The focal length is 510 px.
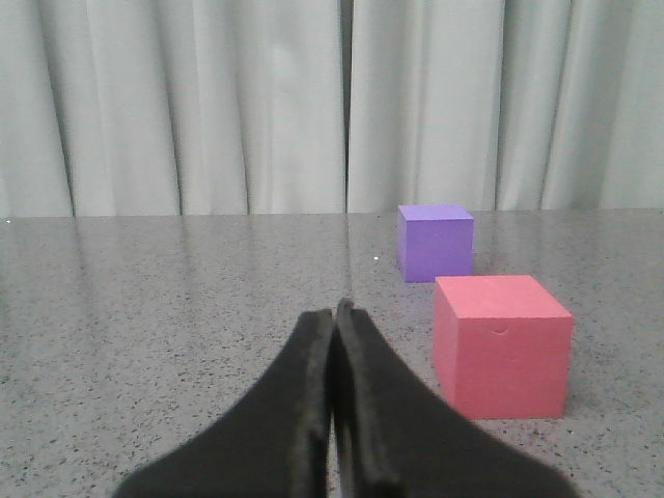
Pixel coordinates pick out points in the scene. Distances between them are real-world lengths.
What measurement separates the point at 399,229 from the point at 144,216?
41.6 centimetres

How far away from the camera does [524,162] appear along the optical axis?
0.71 meters

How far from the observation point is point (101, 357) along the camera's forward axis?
13.93 inches

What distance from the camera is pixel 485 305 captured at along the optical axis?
27.7 cm

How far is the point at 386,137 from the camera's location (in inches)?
28.01

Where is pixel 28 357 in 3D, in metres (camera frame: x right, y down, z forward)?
(-0.211, 0.091, 0.356)

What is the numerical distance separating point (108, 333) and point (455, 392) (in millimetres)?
262

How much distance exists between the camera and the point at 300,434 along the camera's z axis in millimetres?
69

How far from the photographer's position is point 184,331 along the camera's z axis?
387mm

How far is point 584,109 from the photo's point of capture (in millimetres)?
697

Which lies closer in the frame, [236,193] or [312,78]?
[312,78]

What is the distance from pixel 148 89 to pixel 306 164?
23.4cm

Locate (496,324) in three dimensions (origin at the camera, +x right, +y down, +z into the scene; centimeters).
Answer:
(8.4, 5.1, 26.4)

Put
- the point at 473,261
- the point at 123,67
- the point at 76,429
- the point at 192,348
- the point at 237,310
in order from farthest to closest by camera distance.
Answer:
1. the point at 123,67
2. the point at 473,261
3. the point at 237,310
4. the point at 192,348
5. the point at 76,429

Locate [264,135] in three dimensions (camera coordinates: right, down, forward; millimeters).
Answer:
(-97, -128, 718)

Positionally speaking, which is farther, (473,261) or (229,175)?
(229,175)

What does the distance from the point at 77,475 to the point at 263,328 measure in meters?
0.17

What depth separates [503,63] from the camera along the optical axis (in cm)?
69.1

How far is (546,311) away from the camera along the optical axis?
268 mm

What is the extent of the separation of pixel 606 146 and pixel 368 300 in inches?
19.17

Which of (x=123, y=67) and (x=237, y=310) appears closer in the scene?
(x=237, y=310)

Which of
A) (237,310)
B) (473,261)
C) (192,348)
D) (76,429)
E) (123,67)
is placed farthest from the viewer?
(123,67)

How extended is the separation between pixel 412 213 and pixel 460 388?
0.23 meters
